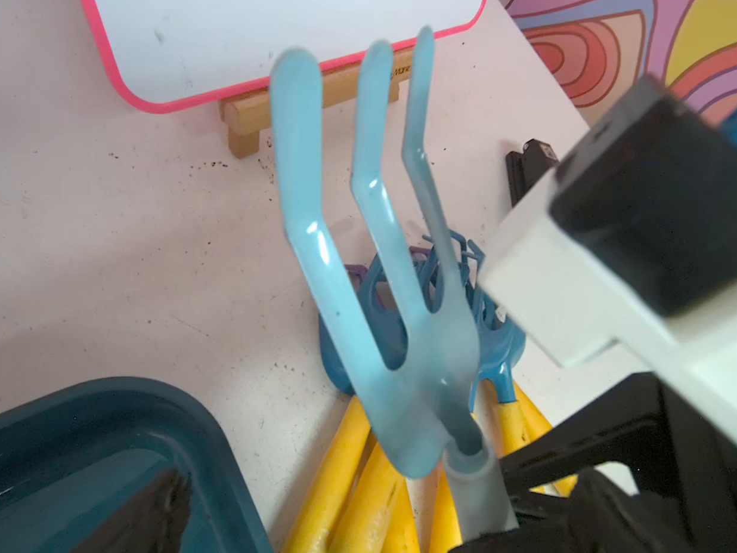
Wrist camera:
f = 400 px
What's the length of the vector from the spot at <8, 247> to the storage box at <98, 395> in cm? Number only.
12.4

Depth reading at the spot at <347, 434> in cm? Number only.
23.9

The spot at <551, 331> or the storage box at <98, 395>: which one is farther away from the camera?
storage box at <98, 395>

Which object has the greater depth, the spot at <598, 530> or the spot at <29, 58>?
spot at <29, 58>

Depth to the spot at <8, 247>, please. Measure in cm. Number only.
23.2

